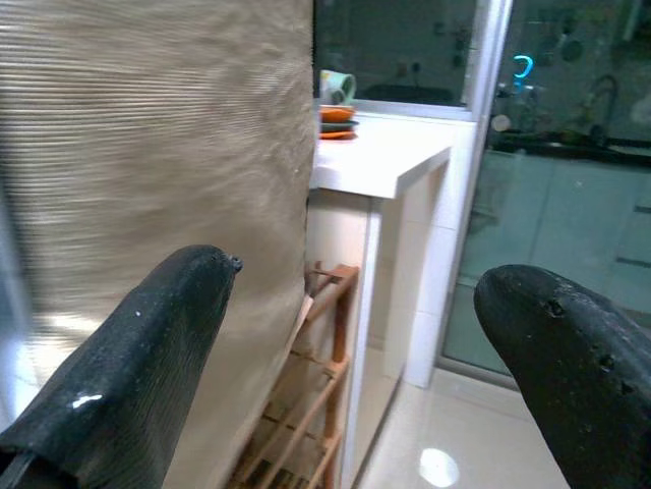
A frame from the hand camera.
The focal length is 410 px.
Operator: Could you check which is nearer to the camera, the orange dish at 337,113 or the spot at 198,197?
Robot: It's the spot at 198,197.
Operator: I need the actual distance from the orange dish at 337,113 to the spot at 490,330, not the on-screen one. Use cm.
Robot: Around 92.5 cm, point to point.
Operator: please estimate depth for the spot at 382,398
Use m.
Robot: Roughly 1.011 m.
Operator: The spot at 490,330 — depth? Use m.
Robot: It's roughly 0.097 m from the lens.
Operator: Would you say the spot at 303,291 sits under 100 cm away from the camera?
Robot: yes
